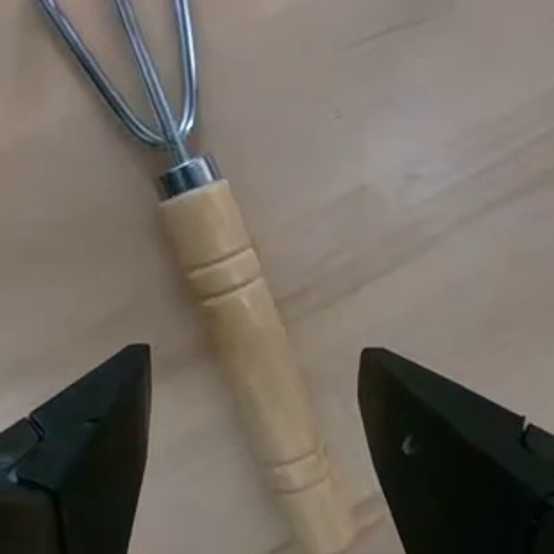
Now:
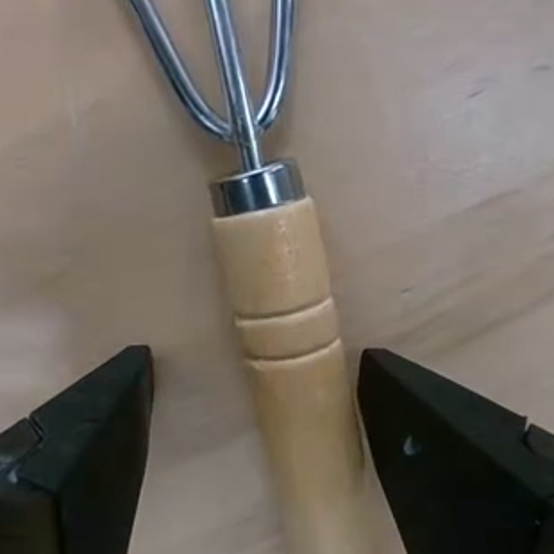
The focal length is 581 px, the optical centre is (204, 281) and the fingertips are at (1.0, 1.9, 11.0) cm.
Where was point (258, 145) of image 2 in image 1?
[184, 147]
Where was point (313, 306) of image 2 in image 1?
[239, 253]
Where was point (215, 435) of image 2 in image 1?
[175, 366]
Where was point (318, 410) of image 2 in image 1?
[258, 331]
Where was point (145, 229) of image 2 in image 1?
[101, 217]
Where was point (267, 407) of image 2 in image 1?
[217, 335]
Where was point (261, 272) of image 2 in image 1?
[199, 234]
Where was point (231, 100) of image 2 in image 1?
[160, 122]
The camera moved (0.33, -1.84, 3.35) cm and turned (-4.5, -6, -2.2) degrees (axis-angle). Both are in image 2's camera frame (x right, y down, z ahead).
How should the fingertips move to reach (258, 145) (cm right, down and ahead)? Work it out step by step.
Same point in image 1: (184, 147)
Lens distortion: small
Corrected for the turn = (184, 147) rotated by (4.5, 6, 2.2) degrees = (251, 98)
Parallax in y = 98 - 145 = -47 px
Pixels from centre = 98 - 281 = -183 px
Depth = (focal length × move down - pixels from centre × move ahead) / parallax = (581 × (-1.84) - (-183) × 3.35) / (-47) = (-1069.04 - (-613.05)) / (-47) = -455.99 / (-47) = 9.7 cm
Right of the camera = (x - centre x) × depth / focal length = (258 - 204) × 9.7 / 581 = 0.9 cm
Down from the camera = (y - centre y) × depth / focal length = (145 - 281) × 9.7 / 581 = -2.3 cm
Offset = (right, down, depth) - fingertips = (0.9, -2.3, 9.7) - (1.0, 1.9, 11.0) = (-0.1, -4.2, -1.3) cm
Would the fingertips close on that exact spot? no
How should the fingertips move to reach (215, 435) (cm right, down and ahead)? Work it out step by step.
Same point in image 1: (175, 366)
Lens distortion: small
Corrected for the turn = (175, 366) rotated by (4.5, 6, 2.2) degrees = (234, 320)
Parallax in y = 320 - 435 = -115 px
Pixels from centre = 320 - 281 = 39 px
Depth = (focal length × move down - pixels from centre × move ahead) / parallax = (581 × (-1.84) - 39 × 3.35) / (-115) = (-1069.04 - 130.65) / (-115) = -1199.69 / (-115) = 10.4 cm
Right of the camera = (x - centre x) × depth / focal length = (215 - 204) × 10.4 / 581 = 0.2 cm
Down from the camera = (y - centre y) × depth / focal length = (435 - 281) × 10.4 / 581 = 2.8 cm
Offset = (right, down, depth) - fingertips = (0.2, 2.8, 10.4) - (1.0, 1.9, 11.0) = (-0.8, 0.9, -0.6) cm
Would the fingertips close on that exact spot? yes
